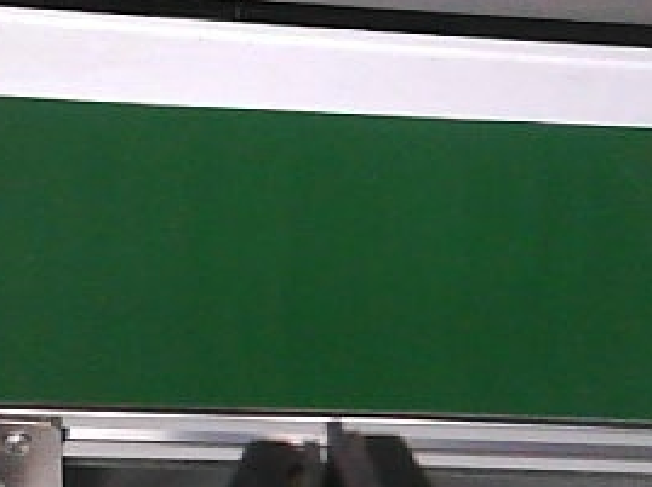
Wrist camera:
For the spot at (393, 81) and the spot at (129, 190), which is farther from the camera?
The spot at (393, 81)

what depth is the spot at (323, 209) at
16.3 inches

For this image, determine the depth of the spot at (39, 3).
24.8 inches

From where the camera stands, is the spot at (56, 466) or the spot at (645, 107) closer?
The spot at (56, 466)

